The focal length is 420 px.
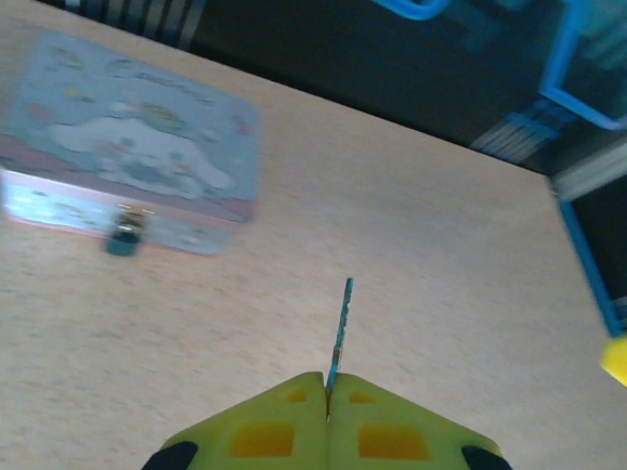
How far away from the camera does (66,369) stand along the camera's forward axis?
294 mm

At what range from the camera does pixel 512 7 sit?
49.4 centimetres

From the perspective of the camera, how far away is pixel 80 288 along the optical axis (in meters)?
0.320

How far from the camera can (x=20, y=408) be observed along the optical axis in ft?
0.892

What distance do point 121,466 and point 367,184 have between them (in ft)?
1.294

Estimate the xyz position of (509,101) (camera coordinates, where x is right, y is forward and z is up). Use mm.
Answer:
(301, 639, 205)

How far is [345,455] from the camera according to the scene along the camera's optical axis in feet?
0.198

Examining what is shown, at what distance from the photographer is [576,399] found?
582mm

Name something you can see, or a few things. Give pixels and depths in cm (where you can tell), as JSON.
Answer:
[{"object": "tin", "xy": [129, 135], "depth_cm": 31.0}, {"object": "small padlock", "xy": [122, 239], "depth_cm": 32.6}, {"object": "key", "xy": [340, 330]}]

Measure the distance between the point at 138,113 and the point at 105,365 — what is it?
189 mm

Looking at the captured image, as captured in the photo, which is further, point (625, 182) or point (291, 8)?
point (625, 182)

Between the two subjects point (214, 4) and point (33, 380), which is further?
point (214, 4)

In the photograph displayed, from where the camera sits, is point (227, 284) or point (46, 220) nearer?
point (46, 220)

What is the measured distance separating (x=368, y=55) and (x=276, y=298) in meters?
0.330

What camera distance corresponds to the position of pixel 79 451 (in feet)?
0.911

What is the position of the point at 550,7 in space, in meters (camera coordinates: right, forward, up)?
(0.285, 0.500, 0.274)

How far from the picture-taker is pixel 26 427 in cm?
27.0

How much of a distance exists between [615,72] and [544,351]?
42.4 cm
